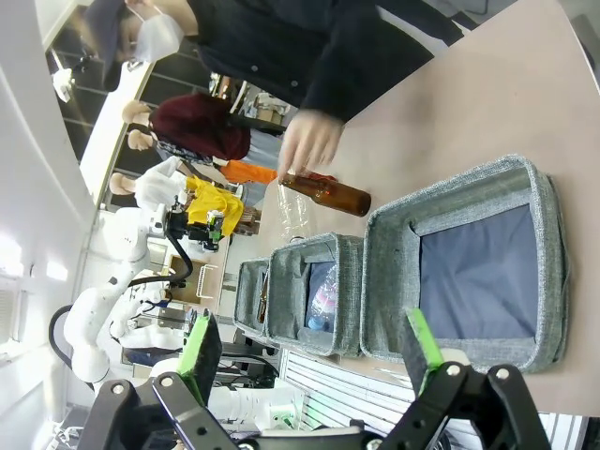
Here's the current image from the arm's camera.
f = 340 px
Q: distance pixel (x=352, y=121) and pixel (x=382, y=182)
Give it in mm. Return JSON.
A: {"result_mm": 246}
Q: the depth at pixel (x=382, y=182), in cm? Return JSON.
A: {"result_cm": 66.5}
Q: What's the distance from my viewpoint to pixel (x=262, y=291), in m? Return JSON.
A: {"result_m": 1.118}
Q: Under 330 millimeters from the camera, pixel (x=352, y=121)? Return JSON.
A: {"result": false}
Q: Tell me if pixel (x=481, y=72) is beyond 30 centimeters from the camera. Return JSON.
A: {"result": true}
